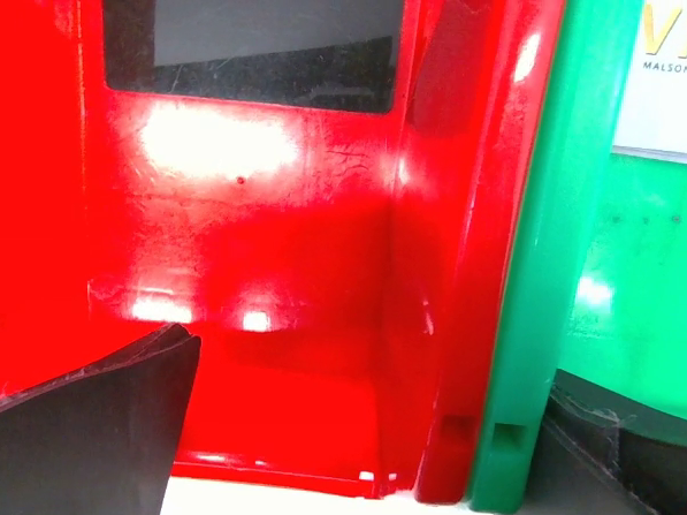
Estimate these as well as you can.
the green plastic bin located at [665, 298] lateral side = right
end effector to the green plastic bin located at [665, 298] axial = 1.0 in
